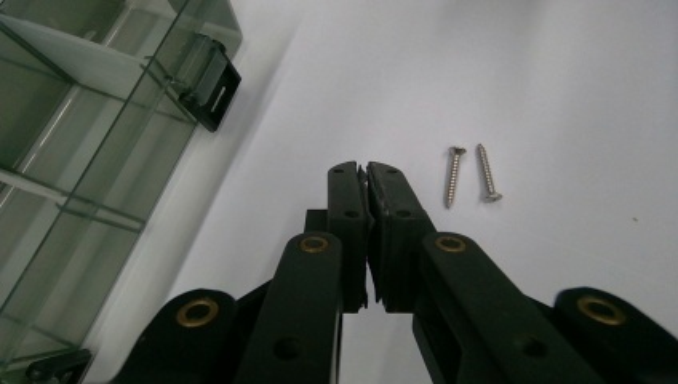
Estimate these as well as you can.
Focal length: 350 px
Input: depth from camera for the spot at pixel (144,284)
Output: The camera is 132 millimetres from the spot at pixel (144,284).
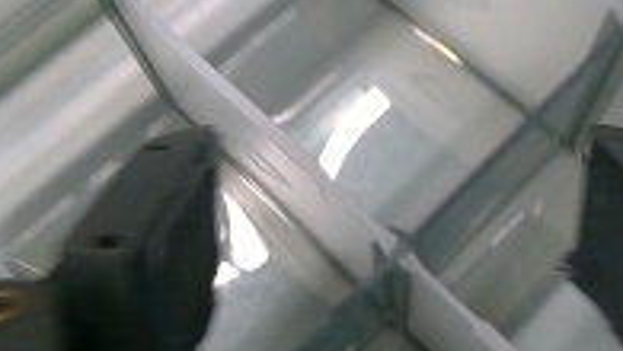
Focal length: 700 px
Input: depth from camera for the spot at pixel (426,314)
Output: The camera is 102 millimetres from the spot at pixel (426,314).
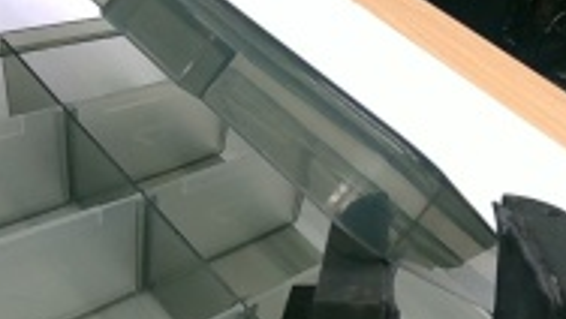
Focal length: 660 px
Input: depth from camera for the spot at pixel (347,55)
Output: The camera is 372 millimetres from the spot at pixel (347,55).
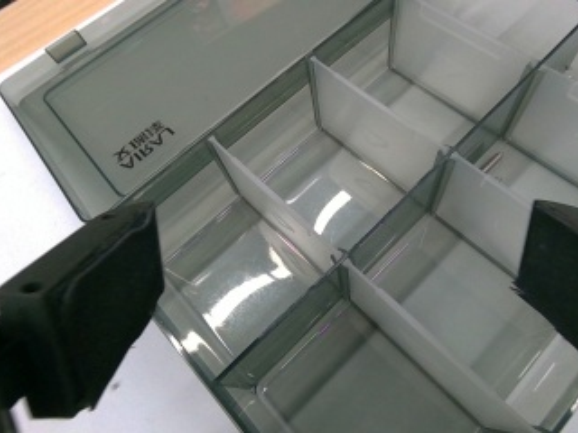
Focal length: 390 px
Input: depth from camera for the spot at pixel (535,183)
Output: The camera is 152 millimetres from the spot at pixel (535,183).
